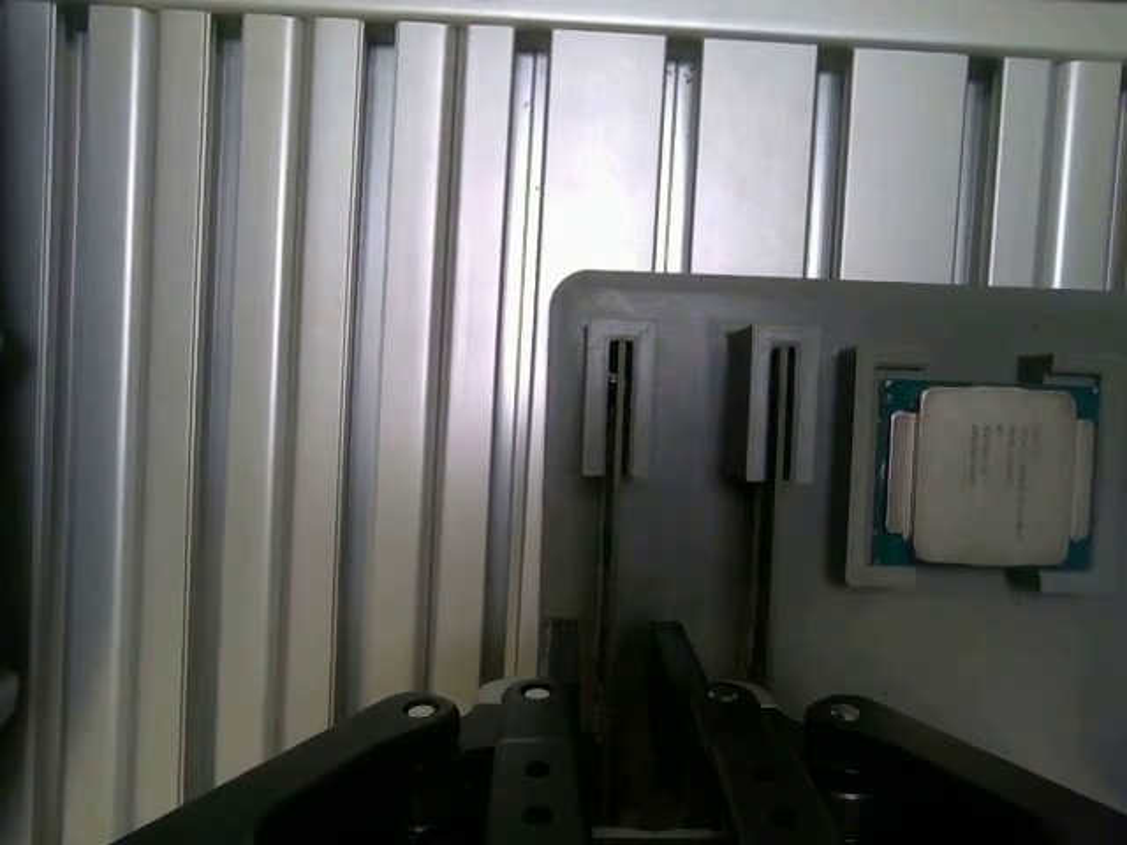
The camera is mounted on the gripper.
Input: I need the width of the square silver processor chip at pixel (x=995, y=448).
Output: 38 millimetres
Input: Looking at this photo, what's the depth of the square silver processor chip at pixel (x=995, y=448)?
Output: 162 millimetres
